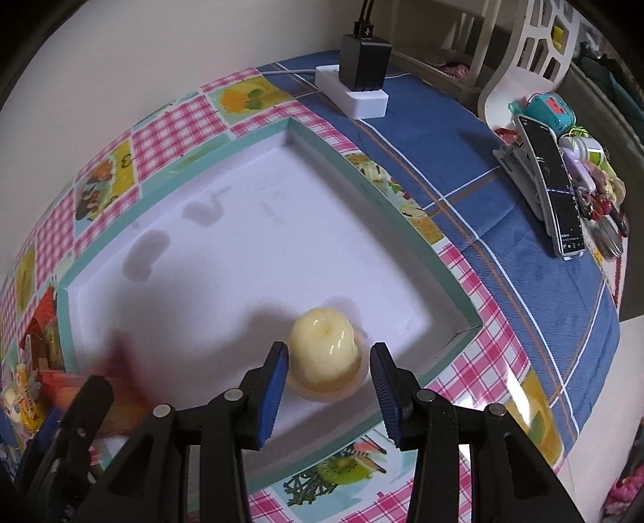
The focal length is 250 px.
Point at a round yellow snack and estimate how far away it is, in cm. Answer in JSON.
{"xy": [325, 356], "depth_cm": 10.2}
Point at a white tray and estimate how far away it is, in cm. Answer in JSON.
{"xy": [271, 227], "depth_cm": 18.0}
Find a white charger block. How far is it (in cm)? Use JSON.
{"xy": [356, 104], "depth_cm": 21.3}
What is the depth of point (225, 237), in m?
0.178
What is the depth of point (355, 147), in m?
0.214
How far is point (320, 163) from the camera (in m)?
0.193
